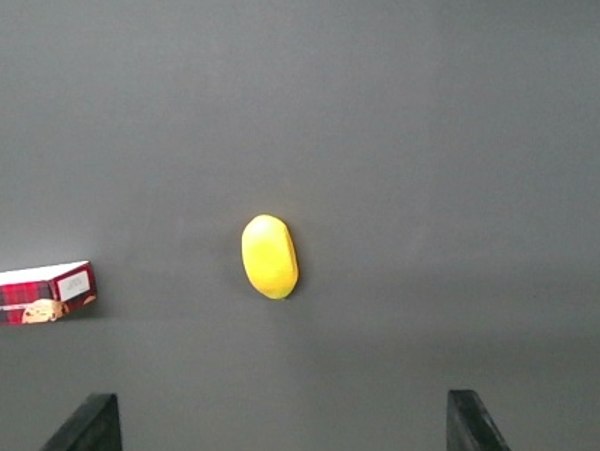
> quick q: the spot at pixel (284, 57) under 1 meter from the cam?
yes
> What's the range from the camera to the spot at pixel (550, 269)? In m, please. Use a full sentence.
The spot at pixel (550, 269) appears at a camera distance of 0.57 meters.
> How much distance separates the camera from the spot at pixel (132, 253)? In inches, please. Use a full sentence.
Along the camera's viewing axis, the spot at pixel (132, 253) is 24 inches out.
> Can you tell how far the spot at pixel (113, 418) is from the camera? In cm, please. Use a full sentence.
In this image, the depth of the spot at pixel (113, 418) is roughly 15 centimeters.
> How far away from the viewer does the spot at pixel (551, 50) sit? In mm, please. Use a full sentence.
Measured from the camera, the spot at pixel (551, 50) is 532 millimeters away.
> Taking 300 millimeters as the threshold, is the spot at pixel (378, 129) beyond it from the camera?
yes
